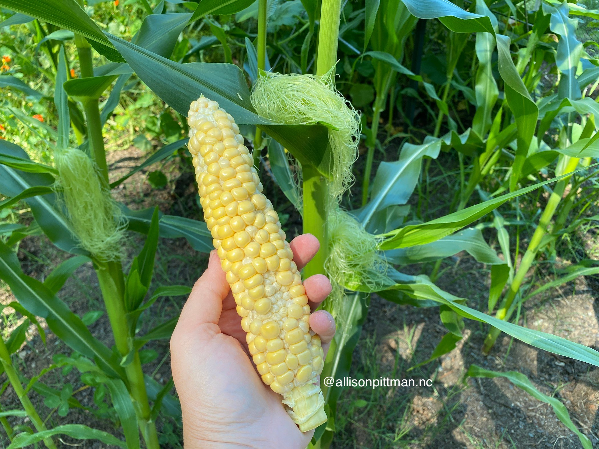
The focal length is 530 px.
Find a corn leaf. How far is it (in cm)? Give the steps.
Location: (227, 97)
Edge pixels: (108, 36), (327, 151)
Apparent span = √((327 − 108)² + (151 − 36)²) = 247 px
Physical span ≈ 22.3 cm
Distance = focal length × physical span / apparent span = 530 × 22.3 / 247 = 47.9 cm
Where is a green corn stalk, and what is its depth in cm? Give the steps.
Location: (530, 254)
Edge pixels: (484, 353), (574, 157)
Apparent span = √((574 − 484)² + (353 − 157)²) = 216 px
Physical span ≈ 34.1 cm
Distance = focal length × physical span / apparent span = 530 × 34.1 / 216 = 83.7 cm
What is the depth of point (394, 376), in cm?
89.1
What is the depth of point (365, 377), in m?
0.901
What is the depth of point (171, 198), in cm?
122.4
